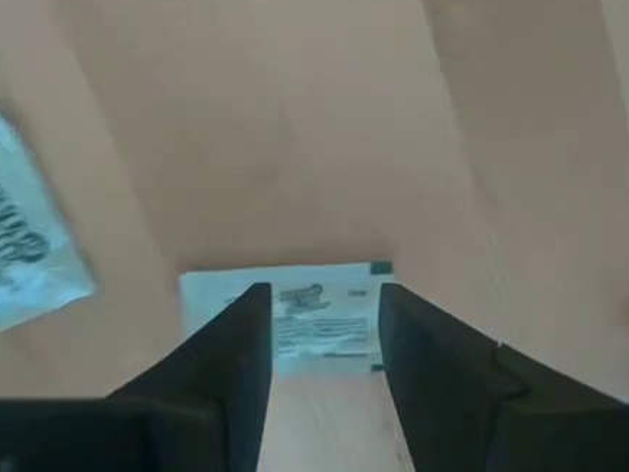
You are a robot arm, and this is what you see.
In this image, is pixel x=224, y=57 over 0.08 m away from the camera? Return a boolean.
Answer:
True
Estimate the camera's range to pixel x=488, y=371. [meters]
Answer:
0.070
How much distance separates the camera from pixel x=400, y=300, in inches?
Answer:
4.0
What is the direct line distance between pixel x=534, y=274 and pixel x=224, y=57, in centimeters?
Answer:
11.3
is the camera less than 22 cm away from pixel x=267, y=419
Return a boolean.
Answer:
True
